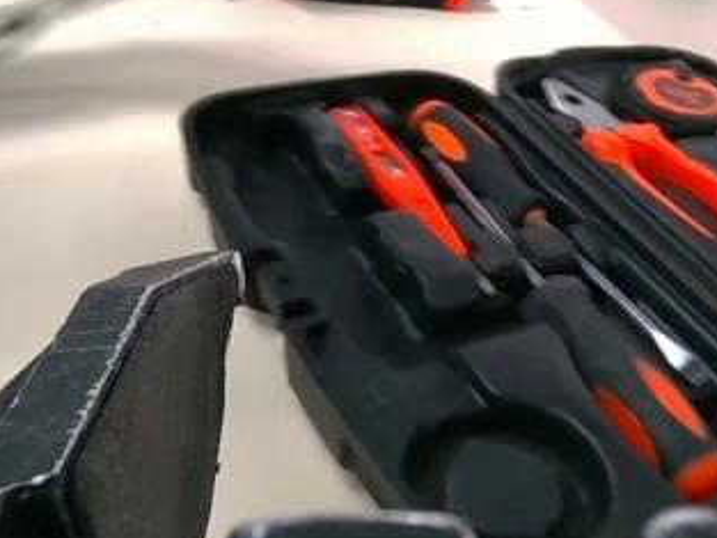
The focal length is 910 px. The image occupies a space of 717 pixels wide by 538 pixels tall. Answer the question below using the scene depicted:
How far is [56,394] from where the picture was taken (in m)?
0.067

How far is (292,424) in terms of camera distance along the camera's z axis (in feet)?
0.918

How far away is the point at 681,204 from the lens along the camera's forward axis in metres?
0.368

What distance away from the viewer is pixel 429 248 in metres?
0.323

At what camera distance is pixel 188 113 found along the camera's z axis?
0.364 m

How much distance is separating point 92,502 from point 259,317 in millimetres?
255

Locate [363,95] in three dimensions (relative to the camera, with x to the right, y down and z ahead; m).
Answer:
(0.003, -0.078, 0.404)

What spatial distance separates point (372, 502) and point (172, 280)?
188 millimetres

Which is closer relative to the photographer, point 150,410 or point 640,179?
point 150,410

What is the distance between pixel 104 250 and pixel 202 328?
0.254 m

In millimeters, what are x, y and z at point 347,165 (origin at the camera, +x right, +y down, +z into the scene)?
(-4, -41, 363)

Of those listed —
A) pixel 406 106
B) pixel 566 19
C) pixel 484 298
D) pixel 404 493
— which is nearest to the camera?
pixel 404 493

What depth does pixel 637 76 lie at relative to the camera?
17.58 inches

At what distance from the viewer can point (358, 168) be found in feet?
1.193

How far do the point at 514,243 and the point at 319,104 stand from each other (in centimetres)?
11.4

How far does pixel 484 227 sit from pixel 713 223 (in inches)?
3.84

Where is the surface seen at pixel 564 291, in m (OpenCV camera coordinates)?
(0.070, 0.007, 0.304)

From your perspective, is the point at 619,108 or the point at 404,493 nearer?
the point at 404,493

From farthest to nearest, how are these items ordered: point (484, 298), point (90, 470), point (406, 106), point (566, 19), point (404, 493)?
point (566, 19)
point (406, 106)
point (484, 298)
point (404, 493)
point (90, 470)

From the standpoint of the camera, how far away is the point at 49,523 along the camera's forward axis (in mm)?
62

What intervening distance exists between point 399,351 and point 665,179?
0.550 ft

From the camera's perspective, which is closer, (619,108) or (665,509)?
(665,509)

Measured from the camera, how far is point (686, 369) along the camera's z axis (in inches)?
11.51
